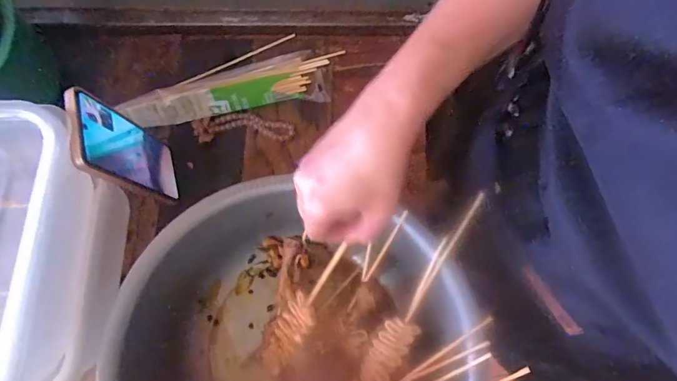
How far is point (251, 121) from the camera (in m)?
0.533
